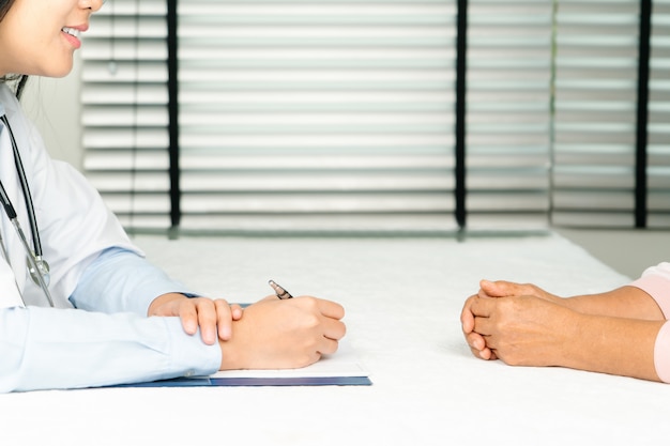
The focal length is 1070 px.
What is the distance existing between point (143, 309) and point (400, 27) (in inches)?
131

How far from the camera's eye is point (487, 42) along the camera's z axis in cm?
520

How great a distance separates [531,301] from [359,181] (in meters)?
3.20

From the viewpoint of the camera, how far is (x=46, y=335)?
1.79 meters

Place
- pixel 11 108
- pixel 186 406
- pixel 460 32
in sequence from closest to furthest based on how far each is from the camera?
pixel 186 406 < pixel 11 108 < pixel 460 32

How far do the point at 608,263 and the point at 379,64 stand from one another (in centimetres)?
147

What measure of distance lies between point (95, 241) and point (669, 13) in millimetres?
3704

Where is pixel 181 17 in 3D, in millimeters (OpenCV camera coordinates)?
(-738, -988, 5145)

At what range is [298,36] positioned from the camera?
17.0 ft

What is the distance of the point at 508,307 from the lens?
80.4 inches

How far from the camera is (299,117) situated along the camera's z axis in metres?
5.20

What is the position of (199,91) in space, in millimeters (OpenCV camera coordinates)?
(-654, -636, 5168)

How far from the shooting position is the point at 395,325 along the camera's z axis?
2.62 metres

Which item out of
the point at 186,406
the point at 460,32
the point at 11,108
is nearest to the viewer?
the point at 186,406

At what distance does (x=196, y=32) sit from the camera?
513 centimetres

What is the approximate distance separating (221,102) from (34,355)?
3461mm

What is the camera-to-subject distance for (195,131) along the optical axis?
205 inches

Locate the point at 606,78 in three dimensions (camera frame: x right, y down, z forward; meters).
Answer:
(1.31, -0.70, 5.16)

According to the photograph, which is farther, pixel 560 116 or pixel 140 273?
pixel 560 116

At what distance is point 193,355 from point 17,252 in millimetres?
424

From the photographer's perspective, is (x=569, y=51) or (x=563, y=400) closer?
(x=563, y=400)

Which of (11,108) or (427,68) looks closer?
(11,108)

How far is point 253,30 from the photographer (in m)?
5.15
